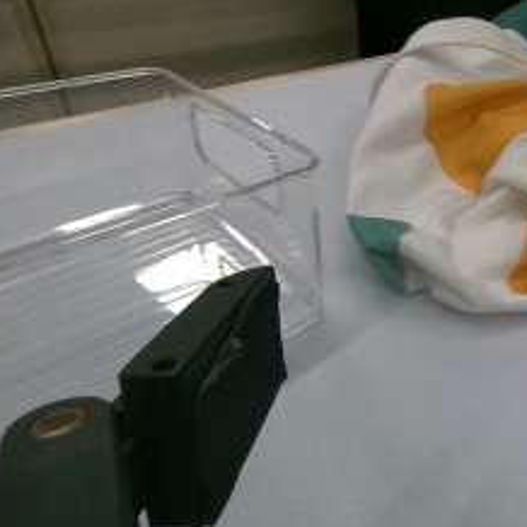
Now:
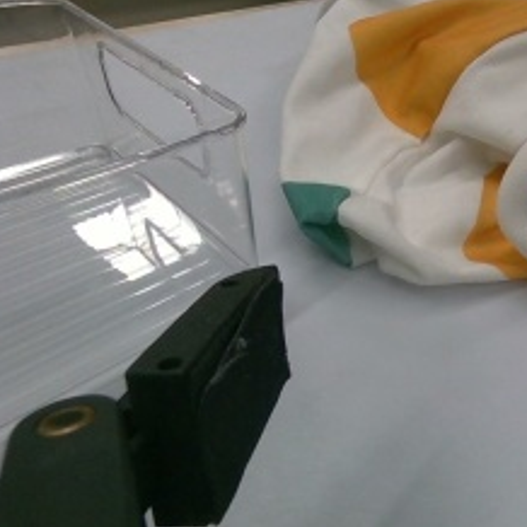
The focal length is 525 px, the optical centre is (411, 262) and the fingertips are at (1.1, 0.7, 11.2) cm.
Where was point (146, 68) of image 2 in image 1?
[232, 123]
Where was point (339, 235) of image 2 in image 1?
[396, 263]
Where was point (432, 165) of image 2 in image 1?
[482, 209]
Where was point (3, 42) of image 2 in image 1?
[100, 107]
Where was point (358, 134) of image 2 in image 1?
[419, 184]
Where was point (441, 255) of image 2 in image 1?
[488, 285]
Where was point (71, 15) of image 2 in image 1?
[169, 82]
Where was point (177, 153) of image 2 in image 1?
[255, 194]
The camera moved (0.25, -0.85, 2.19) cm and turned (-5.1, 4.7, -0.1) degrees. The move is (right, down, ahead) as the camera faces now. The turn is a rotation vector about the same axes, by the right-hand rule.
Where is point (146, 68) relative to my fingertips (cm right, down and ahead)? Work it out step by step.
Match in image 1: (232, 123)
Lens distortion: small
With the camera's turn undone = (232, 123) rotated by (5.1, -4.7, 0.1) degrees = (177, 66)
Shift in x = 177 - 146 = 31 px
Pixels from centre = 177 - 411 = -234 px
Depth = (focal length * move right - pixels from centre * move ahead) / shift = (525 * 0.25 - (-234) * 2.19) / 31 = (131.25 - (-512.46)) / 31 = 643.71 / 31 = 20.8 cm
Right of the camera = (x - centre x) * depth / focal length = (146 - 411) * 20.8 / 525 = -10.5 cm
Down from the camera = (y - centre y) * depth / focal length = (68 - 262) * 20.8 / 525 = -7.7 cm
Offset = (right, down, depth) - fingertips = (-10.5, -7.7, 20.8) - (1.1, 0.7, 11.2) = (-11.6, -8.4, 9.6) cm
Between the fingers? no
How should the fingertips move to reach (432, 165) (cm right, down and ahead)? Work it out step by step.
Match in image 1: (482, 209)
Lens distortion: small
With the camera's turn undone = (482, 209) rotated by (5.1, -4.7, 0.1) degrees = (439, 162)
Shift in x = 439 - 432 = 7 px, too small to triangulate
Estimated depth ≈ 25.9 cm
Right of the camera = (x - centre x) * depth / focal length = (432 - 411) * 25.9 / 525 = 1.0 cm
Down from the camera = (y - centre y) * depth / focal length = (165 - 262) * 25.9 / 525 = -4.8 cm
Offset = (right, down, depth) - fingertips = (1.0, -4.8, 25.9) - (1.1, 0.7, 11.2) = (-0.1, -5.5, 14.7) cm
Between the fingers? no
